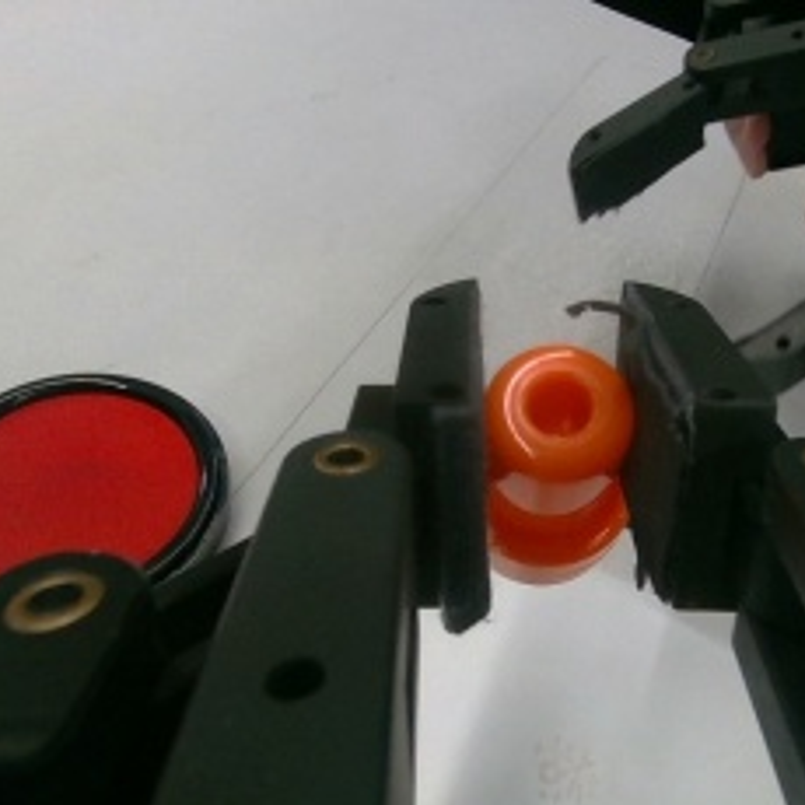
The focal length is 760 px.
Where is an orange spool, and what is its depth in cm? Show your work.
Location: (561, 418)
Opposite edges: (560, 348), (560, 579)
Apparent size = 579 - 348 = 231 px
Physical size ≈ 3.2 cm
Distance = focal length × physical size / apparent size = 760 × 3.2 / 231 = 10.5 cm
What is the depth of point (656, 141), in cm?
19.2
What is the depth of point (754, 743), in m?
0.191
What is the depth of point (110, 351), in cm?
21.9
